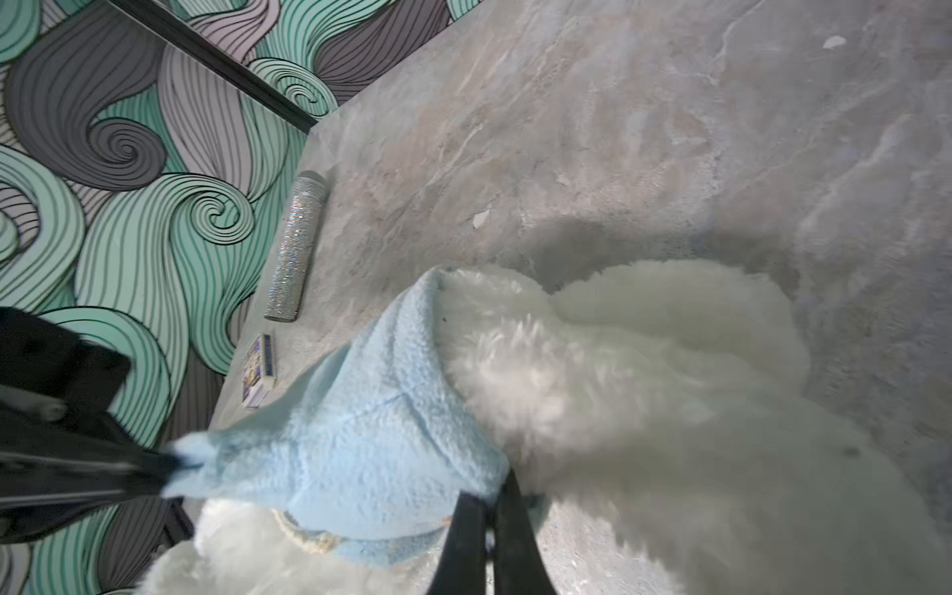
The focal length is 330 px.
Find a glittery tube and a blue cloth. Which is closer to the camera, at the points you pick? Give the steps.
Glittery tube: at (296, 247), depth ≈ 50.6 cm
Blue cloth: at (361, 443), depth ≈ 9.4 cm
Comparison: 9.4 < 50.6
Answer: blue cloth
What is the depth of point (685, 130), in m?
0.221
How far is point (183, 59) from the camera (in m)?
0.612
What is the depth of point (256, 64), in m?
0.655
